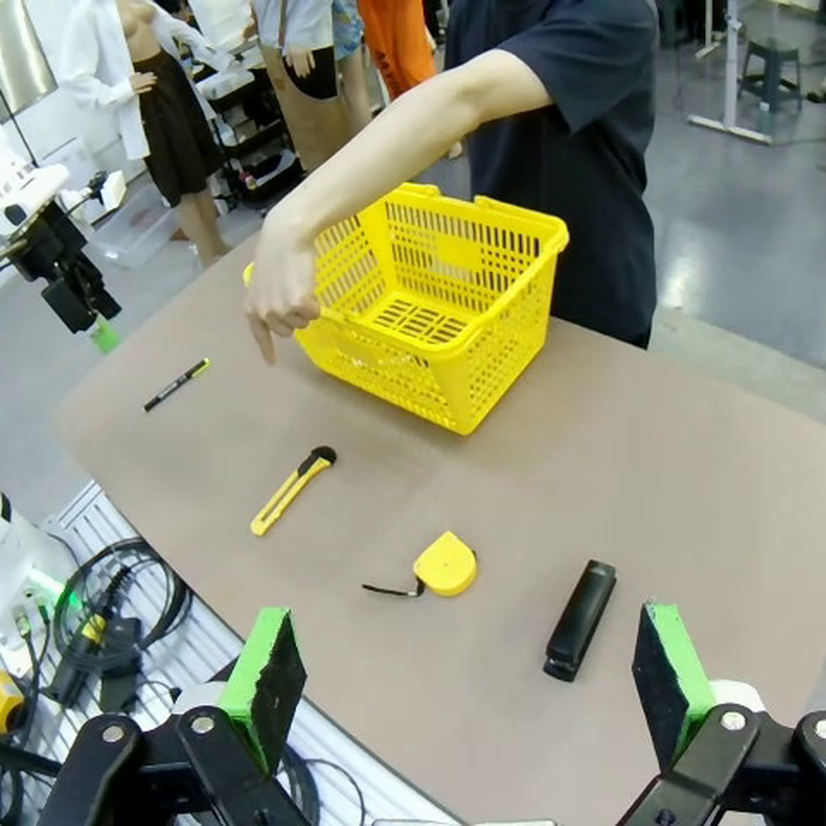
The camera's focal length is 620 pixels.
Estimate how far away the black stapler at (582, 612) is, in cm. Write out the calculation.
Actual span ≈ 12.3 cm
Edge pixels: (554, 677), (605, 562)
Span in the image = √((605 - 554)² + (677 - 562)²) = 126 px
Distance = focal length × actual span / span in the image = 620 × 12.3 / 126 = 60.5 cm
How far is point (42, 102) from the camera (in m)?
3.075
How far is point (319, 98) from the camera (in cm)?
197.6
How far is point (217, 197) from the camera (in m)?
3.150
